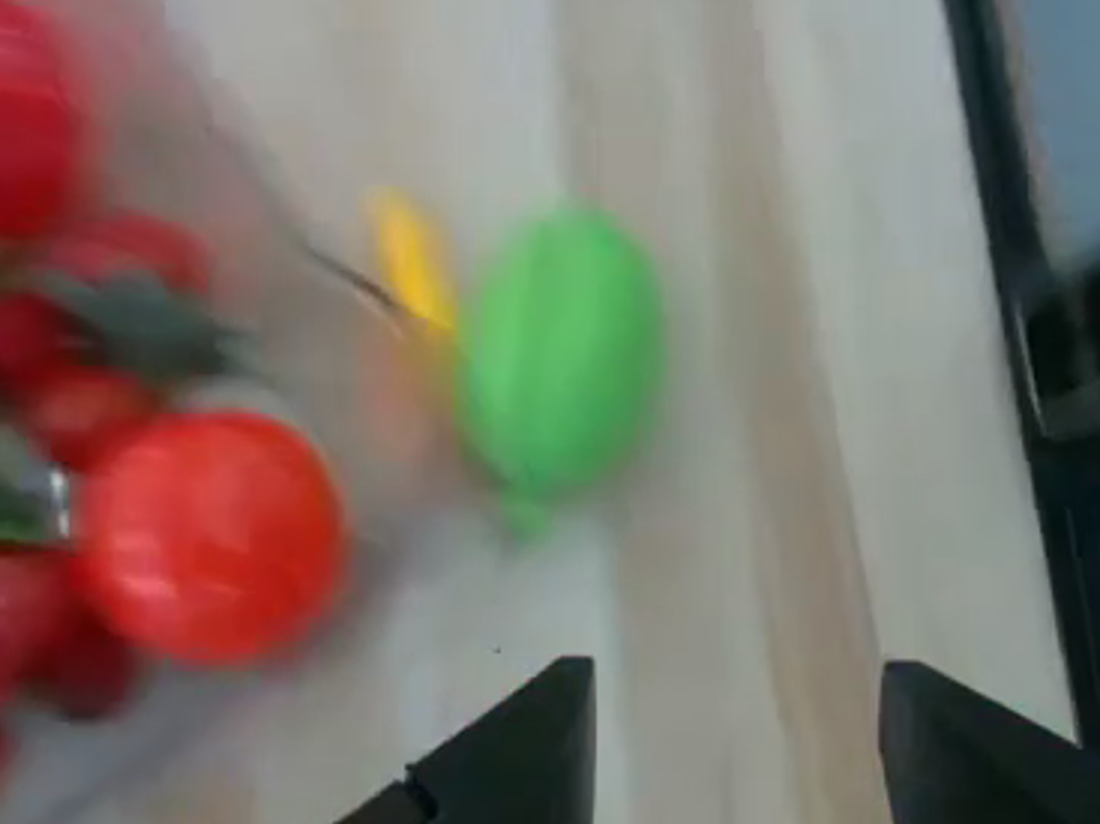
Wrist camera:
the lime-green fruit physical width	57 mm
